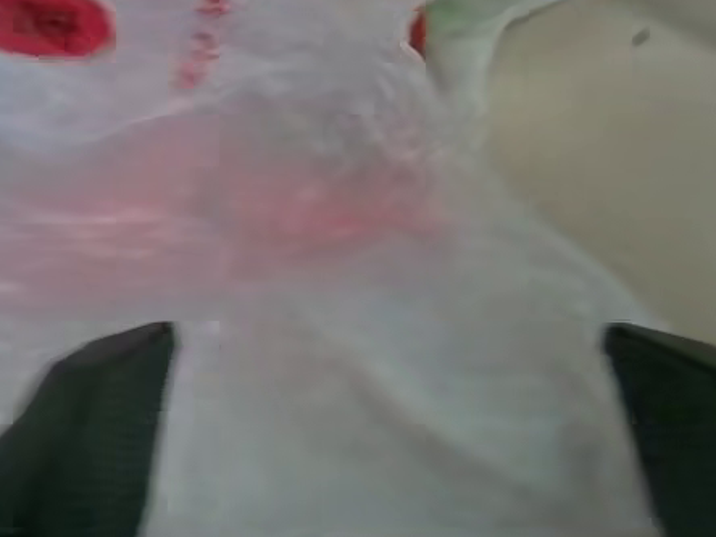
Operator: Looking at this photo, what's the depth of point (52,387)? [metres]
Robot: 0.071 m
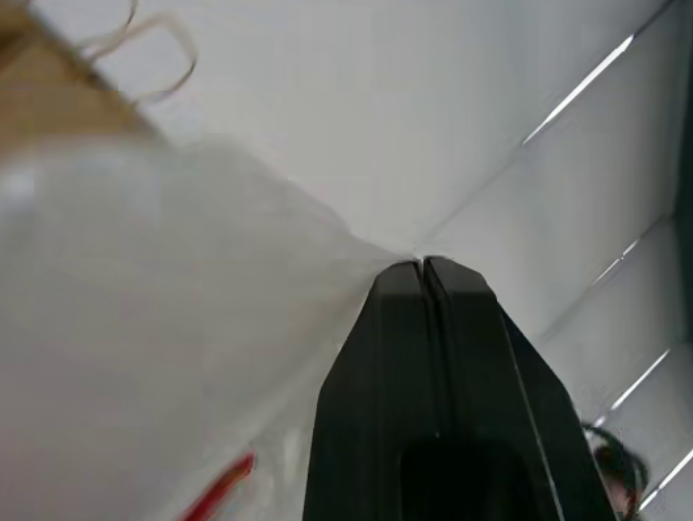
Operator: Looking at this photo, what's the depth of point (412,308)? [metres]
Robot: 0.070 m
